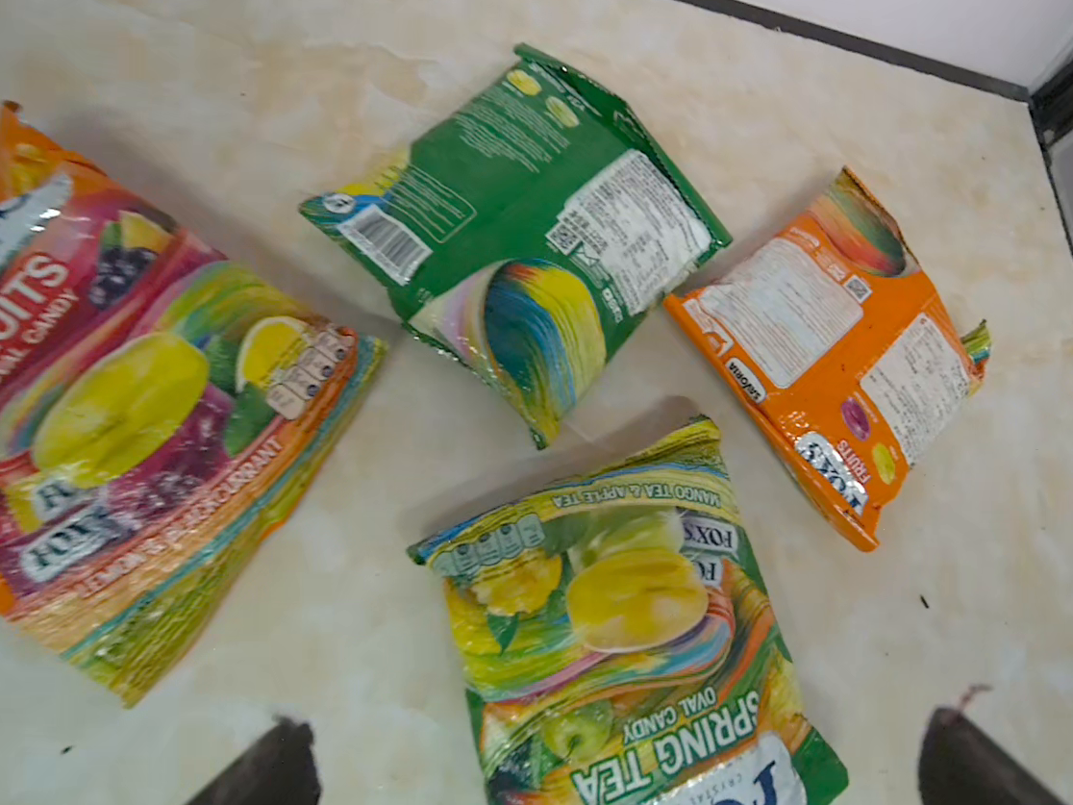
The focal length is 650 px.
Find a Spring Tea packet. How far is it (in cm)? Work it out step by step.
Location: (823, 328)
Edges: (769, 241), (926, 449)
Span in the image = sqrt((926 - 769)^2 + (449 - 241)^2) = 261 px
Real span: about 11.9 cm
Distance from the camera = focal length * real span / span in the image = 650 * 11.9 / 261 = 29.6 cm
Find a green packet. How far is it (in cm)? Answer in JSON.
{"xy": [528, 228], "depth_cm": 27.8}
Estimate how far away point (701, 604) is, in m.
0.238
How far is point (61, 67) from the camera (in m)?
0.275
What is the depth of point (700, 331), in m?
0.293
